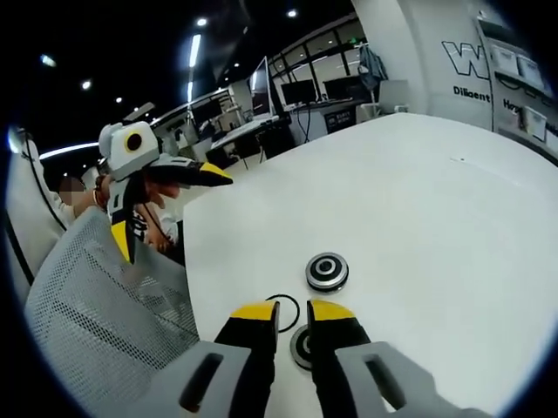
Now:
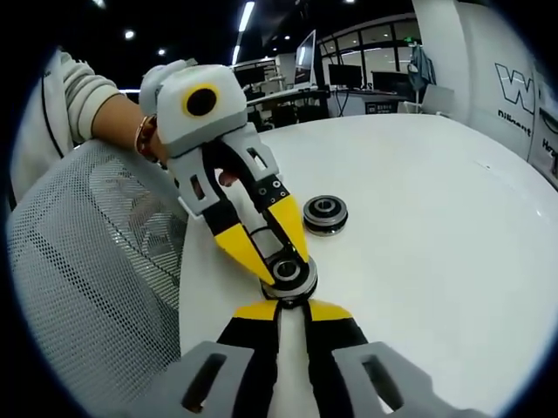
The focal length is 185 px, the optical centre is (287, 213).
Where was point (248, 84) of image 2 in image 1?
[206, 120]
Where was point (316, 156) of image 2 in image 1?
[296, 199]
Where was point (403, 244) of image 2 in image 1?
[404, 280]
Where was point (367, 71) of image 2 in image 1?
[319, 83]
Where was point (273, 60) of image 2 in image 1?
[226, 90]
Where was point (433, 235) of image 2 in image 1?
[430, 260]
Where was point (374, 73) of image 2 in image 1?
[326, 83]
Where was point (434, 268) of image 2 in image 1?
[436, 293]
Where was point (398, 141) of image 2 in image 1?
[371, 159]
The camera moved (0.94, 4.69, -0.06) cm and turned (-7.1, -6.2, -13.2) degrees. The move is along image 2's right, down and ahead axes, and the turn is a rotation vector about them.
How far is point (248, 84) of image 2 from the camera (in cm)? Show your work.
Same point in image 1: (206, 120)
Lens distortion: too large to triangulate
Depth by eye ≈ 285.7 cm
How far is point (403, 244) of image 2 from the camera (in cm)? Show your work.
Same point in image 1: (404, 280)
Lens distortion: too large to triangulate
Depth by eye ≈ 14.5 cm
